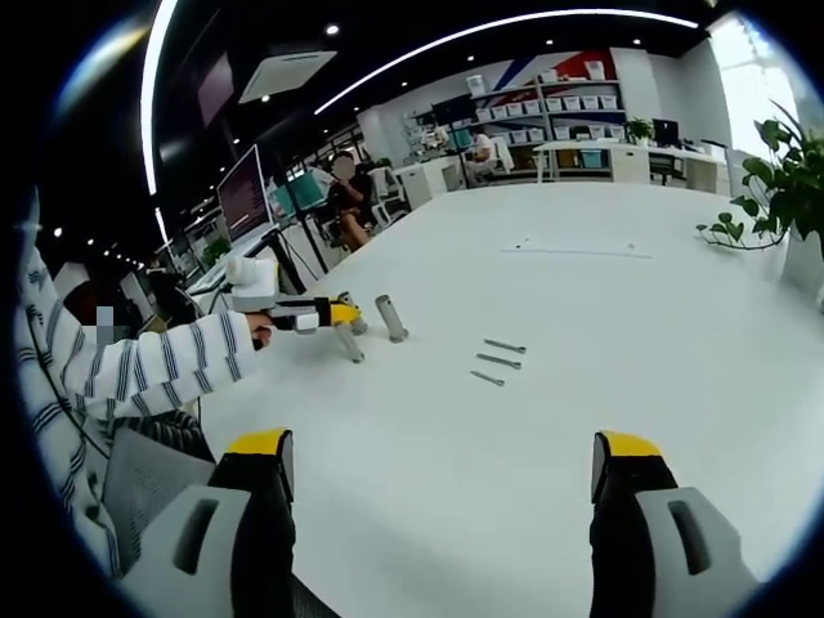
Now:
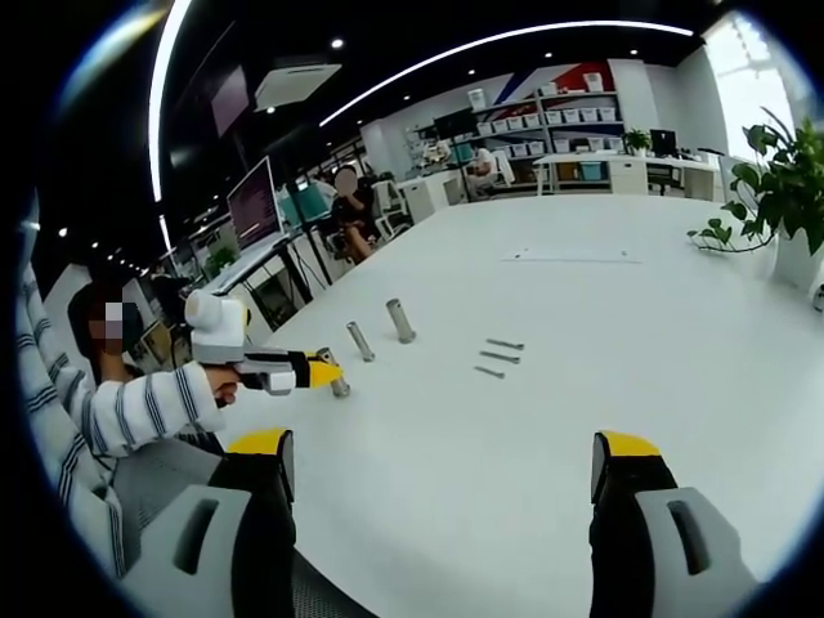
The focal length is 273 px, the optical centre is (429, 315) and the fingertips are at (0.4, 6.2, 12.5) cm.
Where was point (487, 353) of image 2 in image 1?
[485, 356]
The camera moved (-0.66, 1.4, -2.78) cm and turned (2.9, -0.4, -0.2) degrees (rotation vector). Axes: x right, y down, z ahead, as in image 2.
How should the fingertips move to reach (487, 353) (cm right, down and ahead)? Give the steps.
Match in image 1: (485, 356)
Lens distortion: too large to triangulate
Estimated depth: about 32.6 cm
Right of the camera: about 7.1 cm
Down from the camera: about 4.6 cm
From the fingertips = (right, down, depth) - fingertips = (7.1, 4.6, 32.6) - (0.4, 6.2, 12.5) = (6.7, -1.6, 20.1) cm
Would closing now pinch that exact spot? no
